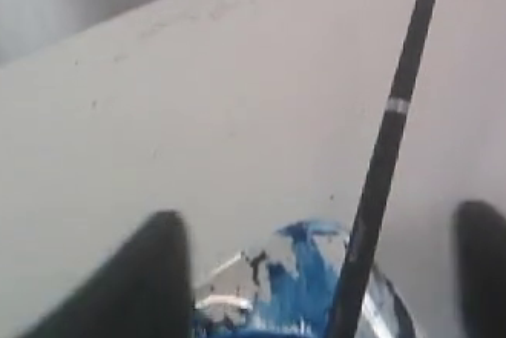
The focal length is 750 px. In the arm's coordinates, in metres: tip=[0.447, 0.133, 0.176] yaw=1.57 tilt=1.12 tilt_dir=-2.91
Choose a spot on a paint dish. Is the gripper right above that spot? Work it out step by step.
Paint dish: at (262, 309)
Where the gripper would land: below the image
Error right in the image ≈ -0.095 m
Error up in the image ≈ 0.075 m
Image right, in the arm's axes = (cos(yaw), sin(yaw)) = (cos(1.57), sin(1.57)) = (0.001, 1.000)
Image up, in the arm's axes = (-sin(yaw), cos(yaw)) = (-1.000, 0.001)
Move = error right × image right + error up × image up = -0.095 × (0.001, 1.000) + 0.075 × (-1.000, 0.001) = (-0.075, -0.095) m
New position = tip + move = (0.447, 0.133) + (-0.075, -0.095) = (0.372, 0.038) m
Length of the move = √((-0.075)² + (-0.095)²) = 0.121 m
Lined up (within 0.02 m)? 0.121 ≥ 0.02, so no
